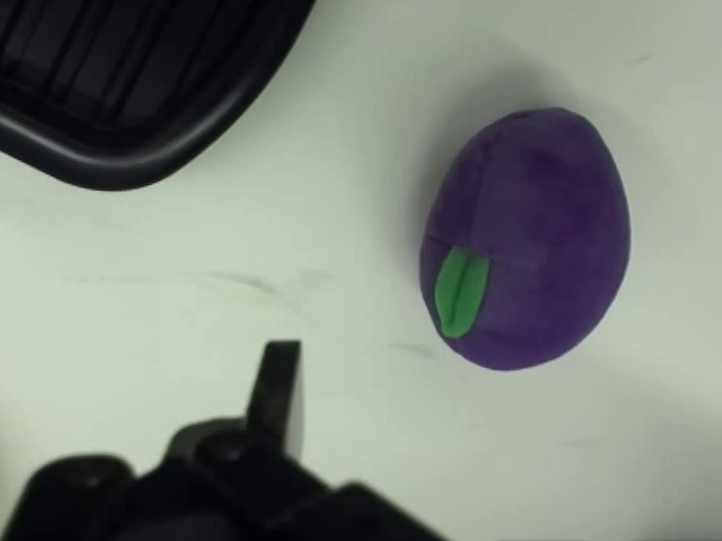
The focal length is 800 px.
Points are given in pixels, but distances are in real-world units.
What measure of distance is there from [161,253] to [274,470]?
0.636 ft

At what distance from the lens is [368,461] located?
33.2 cm

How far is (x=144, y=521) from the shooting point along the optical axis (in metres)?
0.109

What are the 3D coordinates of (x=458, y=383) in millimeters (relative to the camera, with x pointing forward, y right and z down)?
(327, 40, 46)

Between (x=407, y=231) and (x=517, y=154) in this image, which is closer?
(x=517, y=154)

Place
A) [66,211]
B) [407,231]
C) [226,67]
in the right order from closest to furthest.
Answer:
[226,67]
[66,211]
[407,231]

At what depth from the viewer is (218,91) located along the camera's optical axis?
25.9cm

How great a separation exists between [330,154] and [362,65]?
34mm

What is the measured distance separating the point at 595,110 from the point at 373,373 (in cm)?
13.2

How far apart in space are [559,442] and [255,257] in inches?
6.05

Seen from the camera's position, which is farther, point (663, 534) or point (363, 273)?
point (663, 534)

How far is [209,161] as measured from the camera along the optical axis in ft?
0.934

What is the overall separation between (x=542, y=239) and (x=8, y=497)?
224mm

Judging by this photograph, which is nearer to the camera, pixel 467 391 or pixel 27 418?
pixel 27 418

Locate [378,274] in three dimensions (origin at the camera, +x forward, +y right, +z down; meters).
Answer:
(0.308, 0.007, 0.001)

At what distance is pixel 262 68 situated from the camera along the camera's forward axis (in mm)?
259

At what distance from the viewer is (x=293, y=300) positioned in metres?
0.305

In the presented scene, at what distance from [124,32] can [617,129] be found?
18.2 cm

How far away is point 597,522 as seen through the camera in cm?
36.0

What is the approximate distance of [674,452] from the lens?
1.165 ft

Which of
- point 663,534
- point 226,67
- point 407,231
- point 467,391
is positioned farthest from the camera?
point 663,534

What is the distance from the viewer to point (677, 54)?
0.985 feet

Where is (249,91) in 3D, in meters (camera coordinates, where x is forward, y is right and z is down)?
(0.261, -0.036, -0.058)
